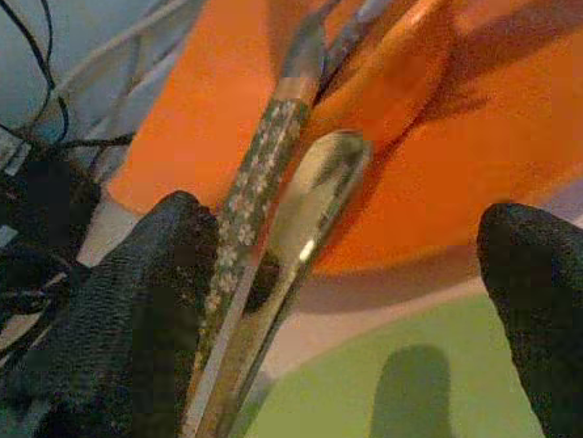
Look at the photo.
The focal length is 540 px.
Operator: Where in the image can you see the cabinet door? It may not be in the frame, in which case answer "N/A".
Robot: N/A
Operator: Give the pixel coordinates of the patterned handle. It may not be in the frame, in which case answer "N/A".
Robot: 254,184
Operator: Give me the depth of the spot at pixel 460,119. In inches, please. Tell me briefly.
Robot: Around 7.1 inches.
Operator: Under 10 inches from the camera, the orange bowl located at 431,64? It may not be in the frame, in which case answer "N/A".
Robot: yes
